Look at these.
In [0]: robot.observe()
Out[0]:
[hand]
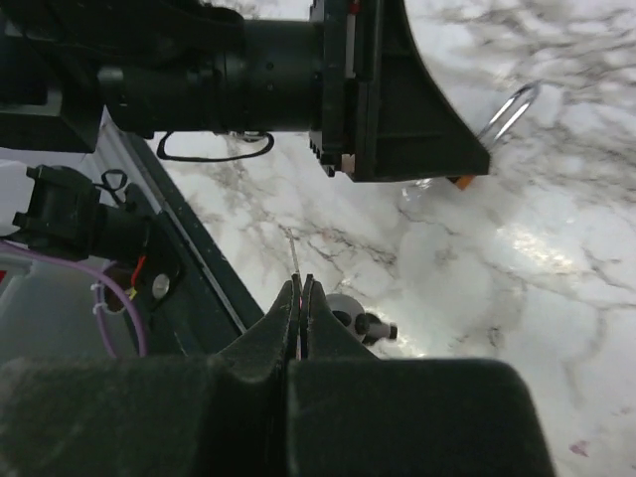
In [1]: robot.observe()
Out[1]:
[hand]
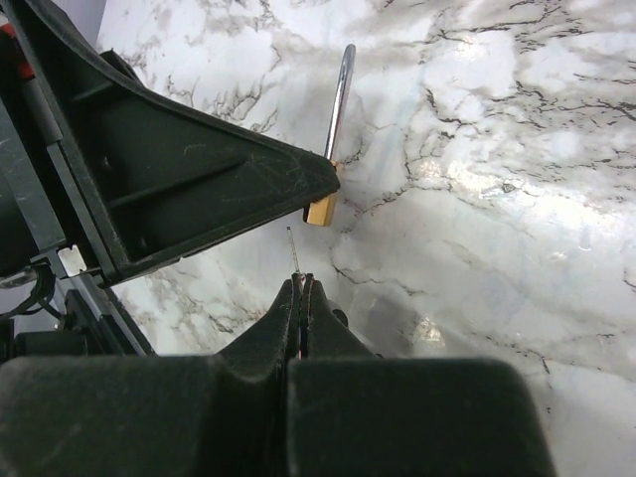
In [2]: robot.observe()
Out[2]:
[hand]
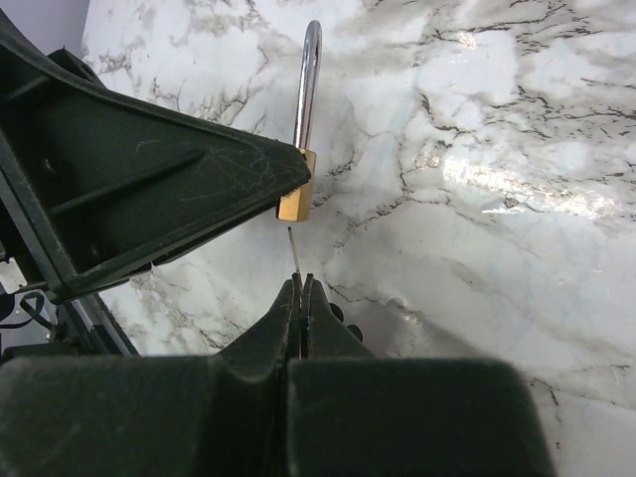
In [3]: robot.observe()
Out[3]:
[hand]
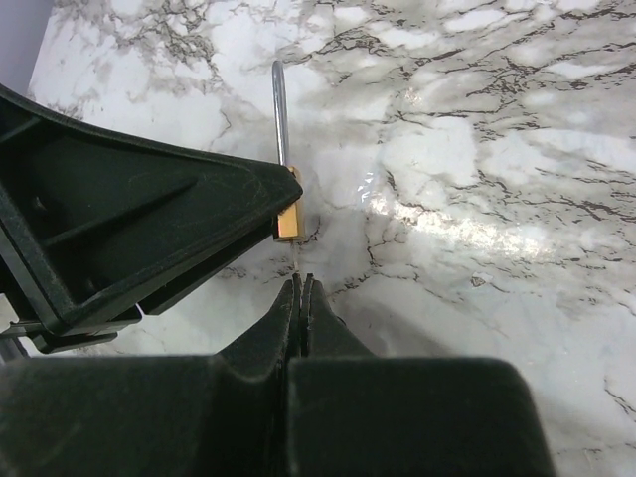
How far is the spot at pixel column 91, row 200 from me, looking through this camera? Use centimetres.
12.5 centimetres

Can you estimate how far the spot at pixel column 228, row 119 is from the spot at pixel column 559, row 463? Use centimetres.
23.5 centimetres

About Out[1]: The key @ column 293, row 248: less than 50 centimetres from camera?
Yep

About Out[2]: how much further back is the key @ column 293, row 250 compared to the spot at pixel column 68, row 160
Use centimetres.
8.5 centimetres

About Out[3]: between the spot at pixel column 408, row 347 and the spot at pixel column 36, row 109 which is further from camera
The spot at pixel column 408, row 347

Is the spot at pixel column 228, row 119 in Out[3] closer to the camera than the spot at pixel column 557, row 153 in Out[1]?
Nope

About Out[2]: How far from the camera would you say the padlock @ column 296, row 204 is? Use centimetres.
13.8 centimetres

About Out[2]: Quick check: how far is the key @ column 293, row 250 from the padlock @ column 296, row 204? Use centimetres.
7.5 centimetres

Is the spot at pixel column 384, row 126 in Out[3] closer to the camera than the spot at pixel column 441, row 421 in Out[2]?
Nope

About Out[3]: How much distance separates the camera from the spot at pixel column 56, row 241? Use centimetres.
11.1 centimetres

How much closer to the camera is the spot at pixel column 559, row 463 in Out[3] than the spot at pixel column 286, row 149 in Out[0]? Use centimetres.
26.5 centimetres

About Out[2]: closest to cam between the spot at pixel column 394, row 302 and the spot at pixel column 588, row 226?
The spot at pixel column 588, row 226

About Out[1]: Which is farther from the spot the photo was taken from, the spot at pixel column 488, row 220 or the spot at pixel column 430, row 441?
The spot at pixel column 488, row 220

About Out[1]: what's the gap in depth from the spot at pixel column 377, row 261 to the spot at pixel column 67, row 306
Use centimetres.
26.3 centimetres

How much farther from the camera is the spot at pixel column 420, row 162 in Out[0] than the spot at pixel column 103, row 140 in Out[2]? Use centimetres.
8.8 centimetres

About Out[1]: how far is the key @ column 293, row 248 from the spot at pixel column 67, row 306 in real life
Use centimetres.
37.0 centimetres

